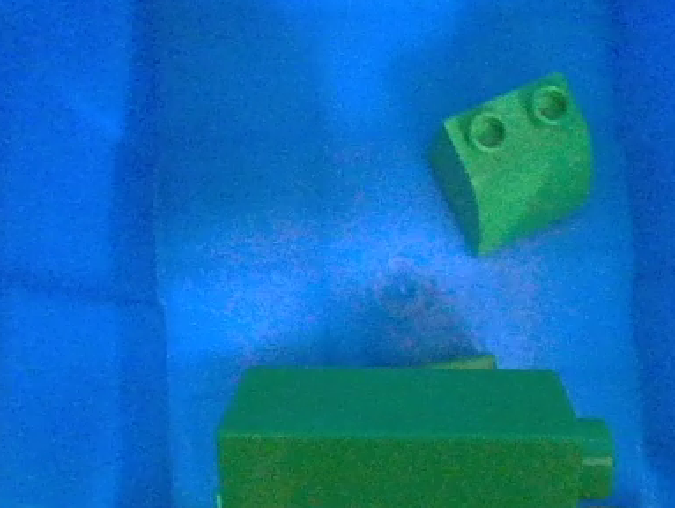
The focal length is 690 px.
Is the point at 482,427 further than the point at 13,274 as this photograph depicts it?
No

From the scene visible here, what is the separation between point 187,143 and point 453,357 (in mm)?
90

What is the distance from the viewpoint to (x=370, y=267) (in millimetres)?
183

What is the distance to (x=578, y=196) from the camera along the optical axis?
17.1 cm

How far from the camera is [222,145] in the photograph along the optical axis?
188mm

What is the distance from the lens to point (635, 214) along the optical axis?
0.180 metres

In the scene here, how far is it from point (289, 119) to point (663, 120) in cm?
9.6

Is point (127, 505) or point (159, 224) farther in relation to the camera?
point (159, 224)

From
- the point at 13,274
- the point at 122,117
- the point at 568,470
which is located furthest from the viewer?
the point at 122,117

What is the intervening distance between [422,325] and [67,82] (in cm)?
10.0

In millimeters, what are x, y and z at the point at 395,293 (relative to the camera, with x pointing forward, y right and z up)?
(182, 16, -11)

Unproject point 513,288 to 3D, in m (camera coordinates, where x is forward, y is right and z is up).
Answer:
(0.182, 0.048, -0.009)

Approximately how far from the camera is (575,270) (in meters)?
0.182

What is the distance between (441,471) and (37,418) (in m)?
0.069

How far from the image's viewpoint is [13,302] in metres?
0.105

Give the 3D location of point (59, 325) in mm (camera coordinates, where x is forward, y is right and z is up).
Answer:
(121, -47, -12)

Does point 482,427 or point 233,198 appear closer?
point 482,427

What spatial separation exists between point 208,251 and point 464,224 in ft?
0.220

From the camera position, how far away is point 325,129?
0.188 m

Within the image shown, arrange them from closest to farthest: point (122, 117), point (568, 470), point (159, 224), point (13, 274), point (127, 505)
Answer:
point (568, 470) → point (13, 274) → point (127, 505) → point (122, 117) → point (159, 224)

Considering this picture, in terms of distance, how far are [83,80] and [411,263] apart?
0.089m

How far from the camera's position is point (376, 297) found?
0.182m

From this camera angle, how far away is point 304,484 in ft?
0.240
